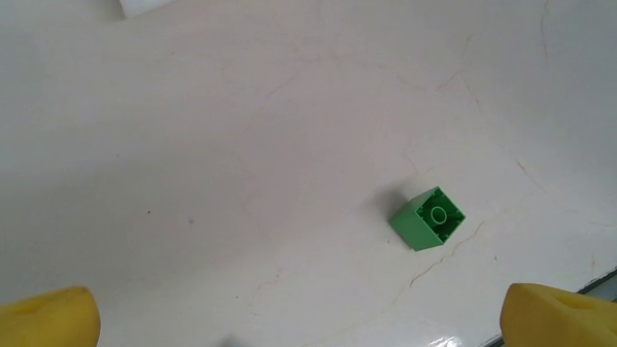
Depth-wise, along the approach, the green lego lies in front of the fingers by 18 cm.
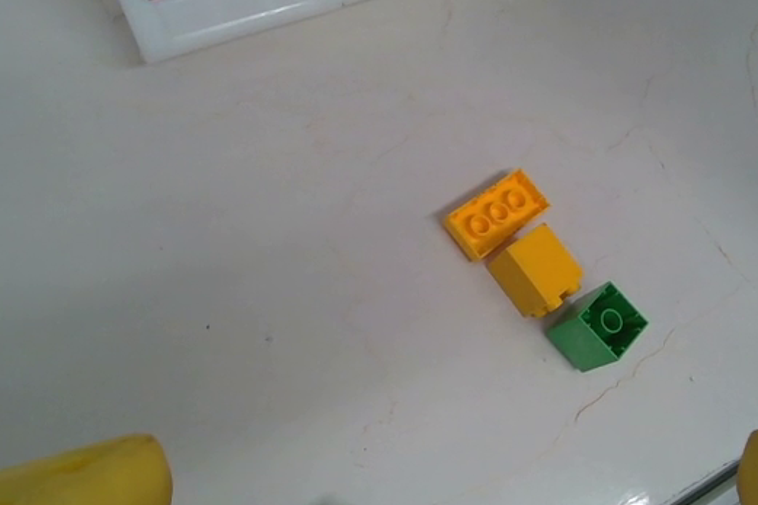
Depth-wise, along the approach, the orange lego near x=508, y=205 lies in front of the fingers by 26 cm.
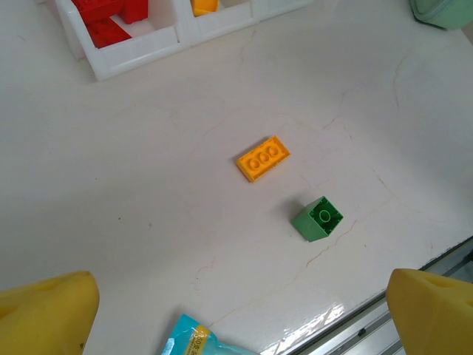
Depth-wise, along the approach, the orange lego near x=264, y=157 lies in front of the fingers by 25 cm.
